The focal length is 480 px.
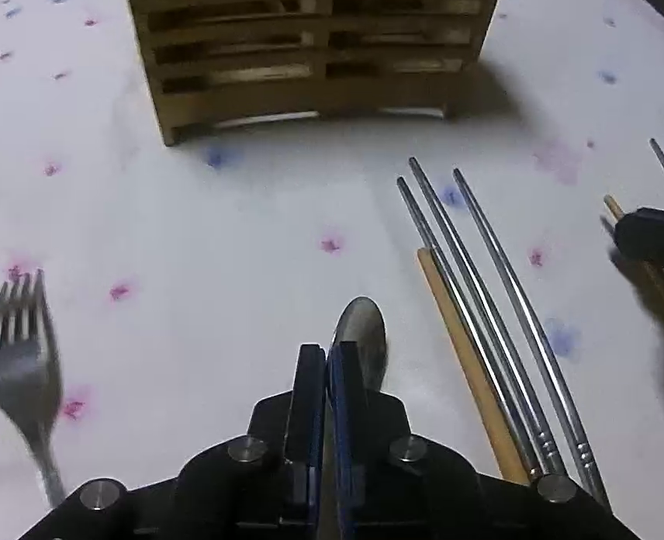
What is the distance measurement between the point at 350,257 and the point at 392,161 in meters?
0.053

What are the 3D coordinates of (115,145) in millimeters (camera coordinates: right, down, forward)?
(-95, -53, 190)

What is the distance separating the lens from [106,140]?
0.626 feet

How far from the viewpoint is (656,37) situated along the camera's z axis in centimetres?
30.5

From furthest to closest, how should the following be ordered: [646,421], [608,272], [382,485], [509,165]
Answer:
1. [509,165]
2. [608,272]
3. [646,421]
4. [382,485]

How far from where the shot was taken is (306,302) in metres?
0.161

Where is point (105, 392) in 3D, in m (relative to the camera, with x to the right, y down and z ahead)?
(-0.071, 0.040, 0.137)

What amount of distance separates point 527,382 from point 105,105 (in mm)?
217

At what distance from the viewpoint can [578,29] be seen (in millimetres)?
286

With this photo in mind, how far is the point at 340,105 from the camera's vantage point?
0.201 metres

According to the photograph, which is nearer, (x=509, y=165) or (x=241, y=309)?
(x=241, y=309)

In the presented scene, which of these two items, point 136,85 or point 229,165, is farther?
point 136,85

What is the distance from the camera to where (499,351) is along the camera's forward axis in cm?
15.8

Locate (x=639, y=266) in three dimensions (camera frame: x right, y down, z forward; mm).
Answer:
(138, 1, 183)

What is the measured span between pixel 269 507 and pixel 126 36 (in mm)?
260

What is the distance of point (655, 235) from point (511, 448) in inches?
3.85

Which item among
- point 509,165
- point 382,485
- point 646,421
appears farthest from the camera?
point 509,165

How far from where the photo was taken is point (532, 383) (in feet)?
0.501

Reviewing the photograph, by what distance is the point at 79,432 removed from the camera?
0.129 meters

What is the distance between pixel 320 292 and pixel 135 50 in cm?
17.6

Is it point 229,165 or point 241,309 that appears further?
point 229,165

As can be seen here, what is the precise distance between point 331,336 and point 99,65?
19.0 cm

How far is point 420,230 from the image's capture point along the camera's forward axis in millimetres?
181
